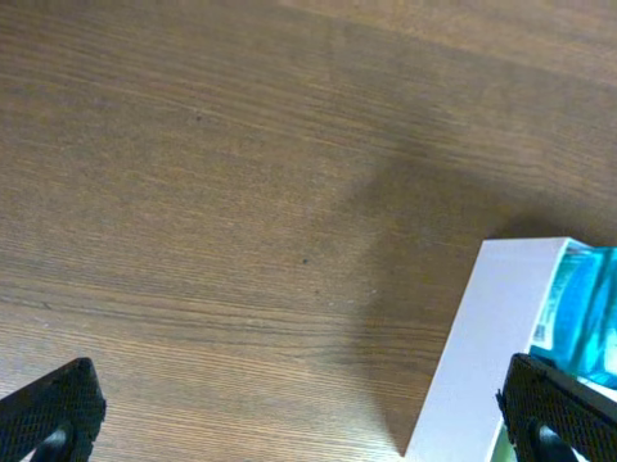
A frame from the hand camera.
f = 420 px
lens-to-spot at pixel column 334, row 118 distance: 34cm.
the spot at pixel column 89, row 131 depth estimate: 31cm.
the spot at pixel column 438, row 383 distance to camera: 33cm.
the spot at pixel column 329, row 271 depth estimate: 33cm.
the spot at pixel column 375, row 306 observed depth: 33cm.
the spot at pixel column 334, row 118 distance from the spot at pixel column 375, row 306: 15cm.
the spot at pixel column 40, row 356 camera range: 30cm.
